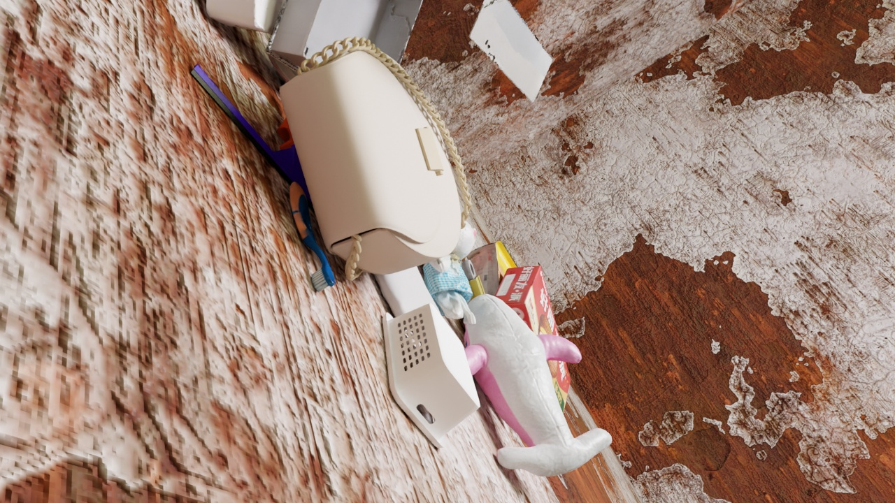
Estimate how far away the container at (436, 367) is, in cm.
58.6
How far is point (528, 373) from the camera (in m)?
0.762
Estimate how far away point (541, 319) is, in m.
0.992
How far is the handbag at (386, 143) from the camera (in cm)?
62.3
